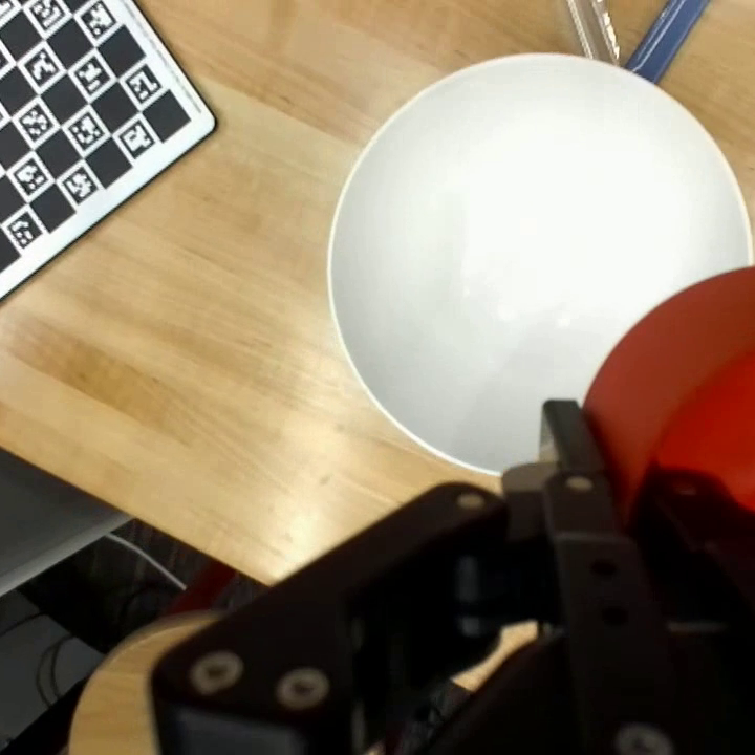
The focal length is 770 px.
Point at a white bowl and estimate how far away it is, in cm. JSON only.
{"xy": [539, 208], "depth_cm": 37.6}
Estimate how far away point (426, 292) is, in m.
0.373
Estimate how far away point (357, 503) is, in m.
0.420
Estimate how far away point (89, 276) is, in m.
0.419
